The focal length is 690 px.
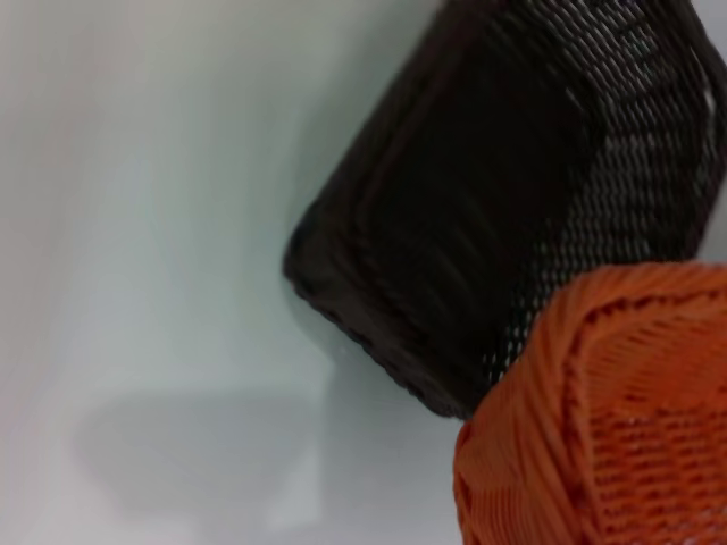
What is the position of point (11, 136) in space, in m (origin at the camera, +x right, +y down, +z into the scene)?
(-0.144, -0.055, 0.279)

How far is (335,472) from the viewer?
35.5 centimetres

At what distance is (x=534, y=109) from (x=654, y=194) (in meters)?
0.091

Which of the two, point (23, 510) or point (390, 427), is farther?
point (390, 427)

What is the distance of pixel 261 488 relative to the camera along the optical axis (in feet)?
1.083

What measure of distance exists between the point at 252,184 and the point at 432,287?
118 millimetres

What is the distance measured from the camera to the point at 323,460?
1.151ft

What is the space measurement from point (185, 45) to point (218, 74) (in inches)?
0.75

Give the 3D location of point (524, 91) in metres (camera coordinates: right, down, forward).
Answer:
(0.096, -0.115, 0.436)

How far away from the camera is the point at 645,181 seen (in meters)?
0.416

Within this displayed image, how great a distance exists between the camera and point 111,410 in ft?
0.957

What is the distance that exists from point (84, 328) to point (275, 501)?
12.2 centimetres

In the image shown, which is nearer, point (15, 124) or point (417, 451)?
point (15, 124)

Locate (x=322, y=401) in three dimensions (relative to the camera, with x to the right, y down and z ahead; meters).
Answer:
(-0.025, 0.065, 0.353)

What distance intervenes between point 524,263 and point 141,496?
254 millimetres

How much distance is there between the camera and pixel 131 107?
30.8cm

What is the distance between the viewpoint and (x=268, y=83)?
34.9 centimetres

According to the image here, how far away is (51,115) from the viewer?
11.34 inches

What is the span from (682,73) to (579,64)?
6.1cm

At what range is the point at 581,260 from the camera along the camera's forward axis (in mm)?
419
